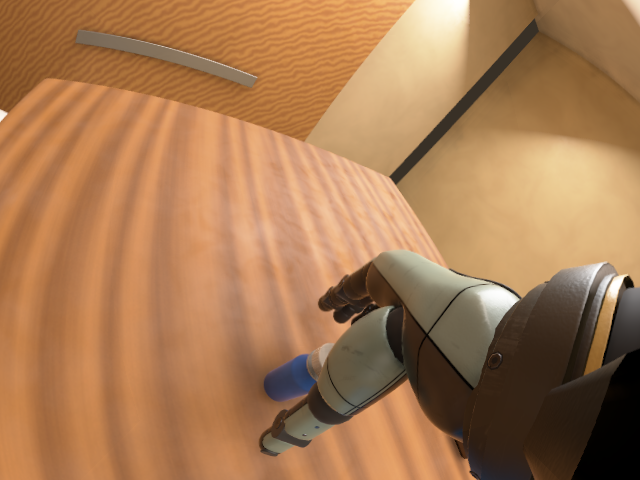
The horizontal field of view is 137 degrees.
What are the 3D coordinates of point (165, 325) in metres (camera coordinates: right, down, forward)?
(-0.109, 0.060, 0.160)

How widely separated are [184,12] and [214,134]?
107.8cm

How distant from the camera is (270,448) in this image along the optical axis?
11.0cm

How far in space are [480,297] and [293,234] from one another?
258mm

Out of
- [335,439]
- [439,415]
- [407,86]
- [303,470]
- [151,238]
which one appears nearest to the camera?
[439,415]

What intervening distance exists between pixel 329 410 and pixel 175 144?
0.32 m

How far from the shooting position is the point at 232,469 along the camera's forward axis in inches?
4.72

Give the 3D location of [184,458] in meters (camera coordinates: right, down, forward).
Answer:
(-0.083, 0.133, 0.109)

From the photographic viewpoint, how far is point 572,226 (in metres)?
1.33

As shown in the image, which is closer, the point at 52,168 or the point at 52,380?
the point at 52,380

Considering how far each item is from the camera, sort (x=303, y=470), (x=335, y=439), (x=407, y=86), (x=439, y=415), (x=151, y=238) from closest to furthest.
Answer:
(x=439, y=415) < (x=303, y=470) < (x=335, y=439) < (x=151, y=238) < (x=407, y=86)

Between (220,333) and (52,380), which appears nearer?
(52,380)

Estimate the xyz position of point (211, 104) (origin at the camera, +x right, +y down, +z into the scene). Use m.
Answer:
(-0.588, -0.734, 1.236)

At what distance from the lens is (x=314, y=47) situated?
1.16 metres

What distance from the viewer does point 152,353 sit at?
0.467 feet

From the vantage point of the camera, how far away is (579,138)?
49.26 inches

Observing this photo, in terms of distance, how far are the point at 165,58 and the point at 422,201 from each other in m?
2.34

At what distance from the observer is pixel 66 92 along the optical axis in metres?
0.21

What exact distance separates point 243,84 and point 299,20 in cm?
44.8

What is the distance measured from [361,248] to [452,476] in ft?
1.08

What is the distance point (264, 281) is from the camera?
0.24m

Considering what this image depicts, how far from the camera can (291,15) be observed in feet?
3.19

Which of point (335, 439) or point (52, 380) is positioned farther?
point (335, 439)
